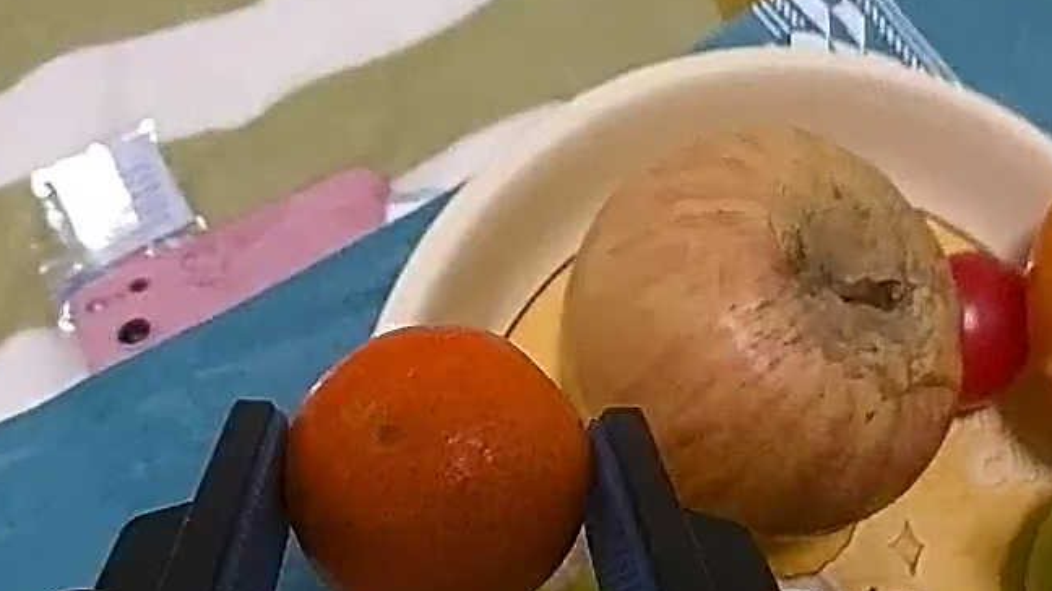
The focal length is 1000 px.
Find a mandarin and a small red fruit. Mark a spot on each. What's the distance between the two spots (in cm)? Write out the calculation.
Mandarin: pixel (432, 461), depth: about 10.3 cm
Small red fruit: pixel (992, 293), depth: about 18.5 cm
Offset in the image plane: about 11.6 cm
Depth offset = 18.5 - 10.3 = 8.2 cm
Total distance = sqrt(offset in the image plane^2 + depth offset^2) = sqrt(11.6^2 + 8.2^2) = 14.2 cm
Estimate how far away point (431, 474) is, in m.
0.102
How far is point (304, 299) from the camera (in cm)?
21.8
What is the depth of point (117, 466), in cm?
19.0
